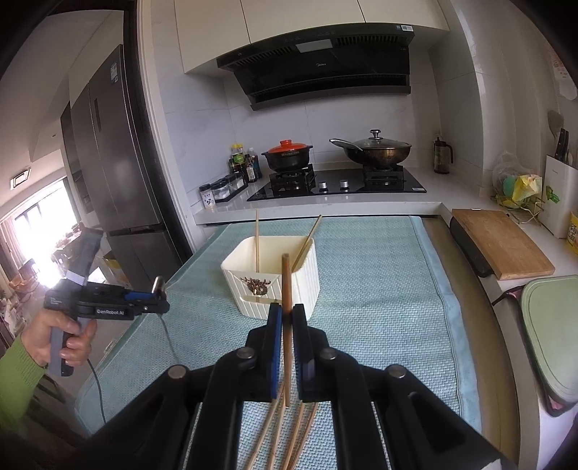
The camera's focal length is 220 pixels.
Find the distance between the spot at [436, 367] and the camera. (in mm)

262

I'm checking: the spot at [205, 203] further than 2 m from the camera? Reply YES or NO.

NO.

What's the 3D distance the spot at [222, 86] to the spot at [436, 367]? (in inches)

63

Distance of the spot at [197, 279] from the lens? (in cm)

62

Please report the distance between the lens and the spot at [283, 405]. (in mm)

271

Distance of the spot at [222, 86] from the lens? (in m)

1.09

